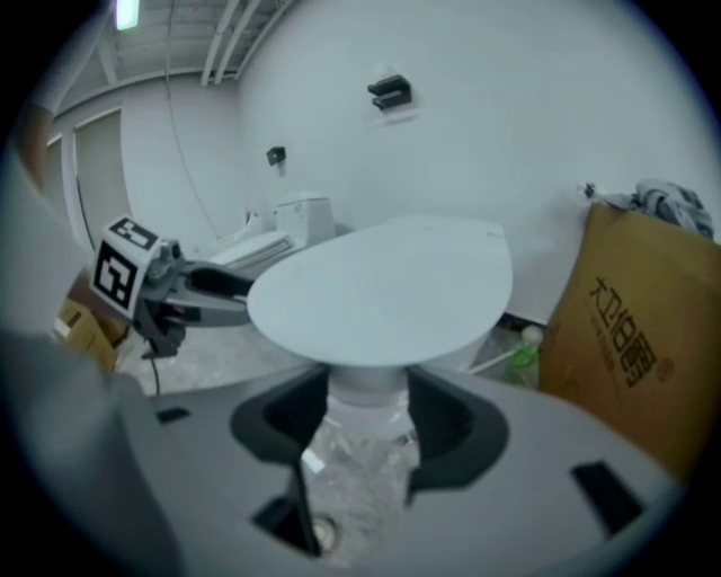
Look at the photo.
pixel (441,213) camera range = 28 in
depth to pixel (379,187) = 33 in
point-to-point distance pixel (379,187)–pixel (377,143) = 9 in
